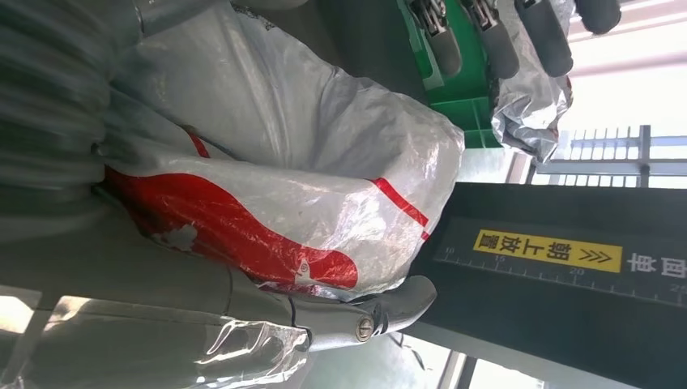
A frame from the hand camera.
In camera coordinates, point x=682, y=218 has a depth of 22 centimeters.
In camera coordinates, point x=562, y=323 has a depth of 21 centimeters.
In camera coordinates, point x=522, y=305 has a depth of 22 centimeters.
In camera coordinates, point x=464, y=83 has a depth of 43 centimeters.
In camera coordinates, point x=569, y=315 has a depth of 21 centimeters.
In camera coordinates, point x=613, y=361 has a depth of 18 centimeters.
